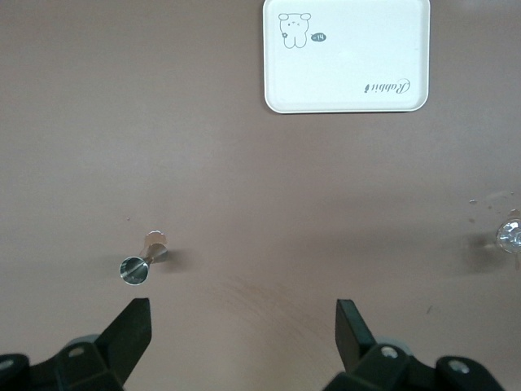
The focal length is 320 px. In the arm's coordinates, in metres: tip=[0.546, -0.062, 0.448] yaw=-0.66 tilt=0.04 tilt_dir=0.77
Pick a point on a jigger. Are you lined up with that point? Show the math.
Jigger: pixel (134, 268)
Going straight down, the gripper lands at: (257, 219)
Gap right in the picture ≈ -0.201 m
Gap up in the picture ≈ -0.065 m
Picture right, in the arm's axes = (cos(yaw), sin(yaw)) = (cos(-0.66), sin(-0.66)) = (0.790, -0.613)
Picture up, in the arm's axes = (-sin(yaw), cos(yaw)) = (0.613, 0.790)
Move = gap right × picture right + gap up × picture up = -0.201 × (0.790, -0.613) + (-0.065) × (0.613, 0.790) = (-0.199, 0.072) m
Target = tip + move = (0.546, -0.062) + (-0.199, 0.072) = (0.347, 0.010) m
Length of the move = √((-0.199)² + 0.072²) = 0.212 m
Lined up (within 0.02 m)? 0.212 ≥ 0.02, so no
